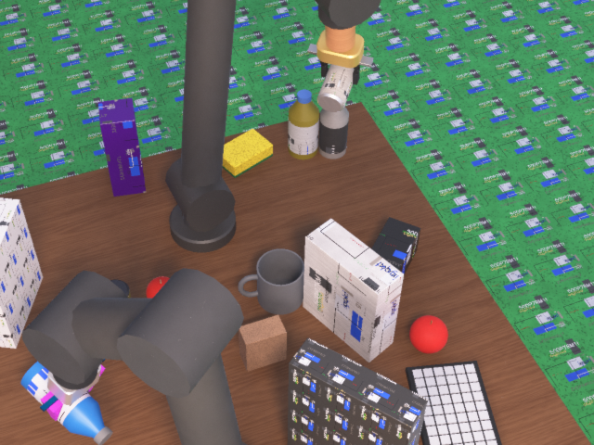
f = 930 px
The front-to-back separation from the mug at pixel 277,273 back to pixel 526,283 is 1.12 metres.
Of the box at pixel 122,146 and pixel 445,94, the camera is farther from pixel 445,94.
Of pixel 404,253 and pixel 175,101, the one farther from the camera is pixel 175,101.
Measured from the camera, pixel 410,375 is 1.65 metres away.
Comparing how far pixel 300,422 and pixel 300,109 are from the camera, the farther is pixel 300,109.
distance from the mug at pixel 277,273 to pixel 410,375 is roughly 0.33 metres
